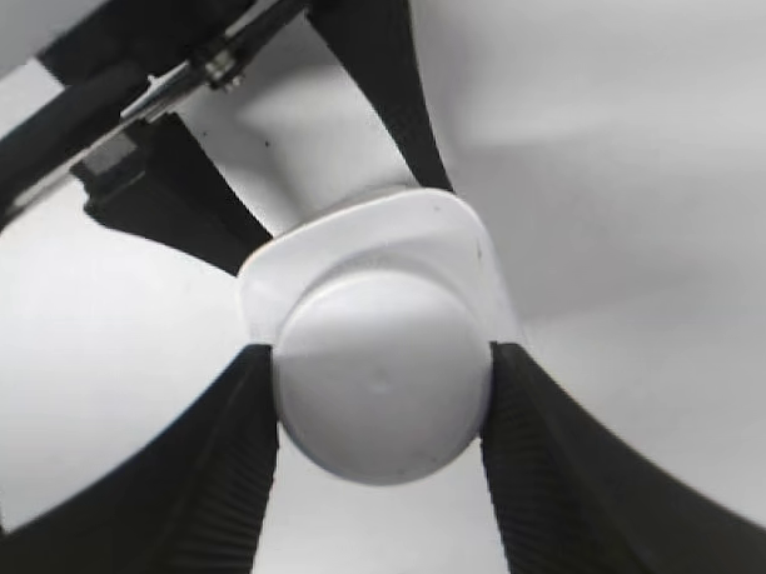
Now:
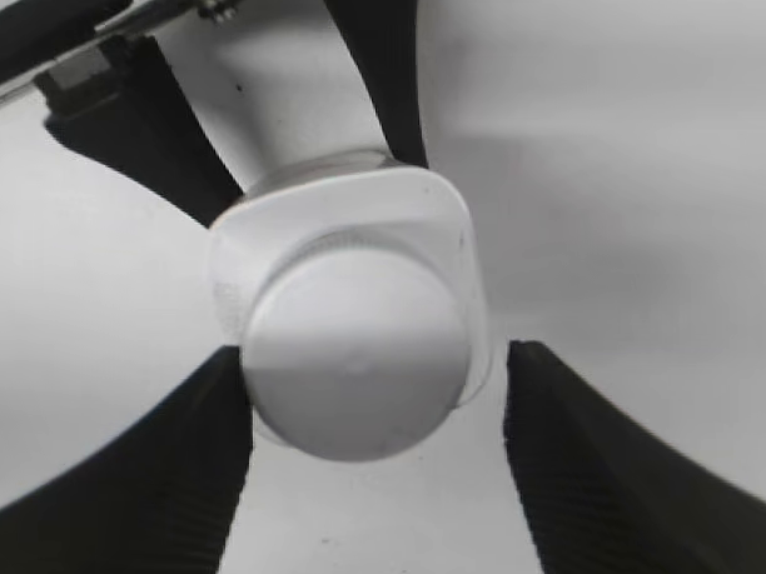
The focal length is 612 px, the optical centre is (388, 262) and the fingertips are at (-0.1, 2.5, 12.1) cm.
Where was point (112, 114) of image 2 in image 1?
[141, 190]
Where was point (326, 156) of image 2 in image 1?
[353, 196]
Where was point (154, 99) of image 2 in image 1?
[181, 171]
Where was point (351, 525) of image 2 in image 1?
[421, 559]
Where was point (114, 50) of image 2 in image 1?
[138, 132]
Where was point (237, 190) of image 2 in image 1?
[268, 239]
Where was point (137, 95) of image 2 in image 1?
[160, 170]
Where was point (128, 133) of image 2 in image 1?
[158, 206]
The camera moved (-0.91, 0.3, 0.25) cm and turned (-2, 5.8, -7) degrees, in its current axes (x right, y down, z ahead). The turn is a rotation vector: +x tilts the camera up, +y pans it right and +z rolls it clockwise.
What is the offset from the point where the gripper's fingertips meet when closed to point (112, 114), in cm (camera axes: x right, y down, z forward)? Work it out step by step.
In image 1: (141, 190)
Lens distortion: small
With the camera's turn undone = (141, 190) rotated by (2, -5.8, 7) degrees = (77, 129)
Parallax in x = 77 - 112 = -35 px
Pixels from centre = 77 - 388 = -311 px
Depth = (focal length * move right - pixels from centre * move ahead) / parallax = (612 * (-0.91) - (-311) * 0.25) / (-35) = (-556.92 - (-77.75)) / (-35) = -479.17 / (-35) = 13.7 cm
Right of the camera = (x - centre x) * depth / focal length = (112 - 388) * 13.7 / 612 = -6.2 cm
Down from the camera = (y - centre y) * depth / focal length = (114 - 262) * 13.7 / 612 = -3.3 cm
Offset = (right, down, depth) - fingertips = (-6.2, -3.3, 13.7) - (-0.1, 2.5, 12.1) = (-6.1, -5.8, 1.6) cm
Would closing now pinch that exact spot? no
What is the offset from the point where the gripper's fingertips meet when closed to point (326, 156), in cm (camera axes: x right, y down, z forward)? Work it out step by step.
In image 1: (353, 196)
Lens distortion: small
With the camera's turn undone = (353, 196) rotated by (2, -5.8, 7) degrees = (300, 166)
Parallax in x = 300 - 326 = -26 px
Pixels from centre = 300 - 388 = -88 px
Depth = (focal length * move right - pixels from centre * move ahead) / parallax = (612 * (-0.91) - (-88) * 0.25) / (-26) = (-556.92 - (-22)) / (-26) = -534.92 / (-26) = 20.6 cm
Right of the camera = (x - centre x) * depth / focal length = (326 - 388) * 20.6 / 612 = -2.1 cm
Down from the camera = (y - centre y) * depth / focal length = (156 - 262) * 20.6 / 612 = -3.6 cm
Offset = (right, down, depth) - fingertips = (-2.1, -3.6, 20.6) - (-0.1, 2.5, 12.1) = (-2.0, -6.1, 8.5) cm
Would closing now pinch that exact spot? no
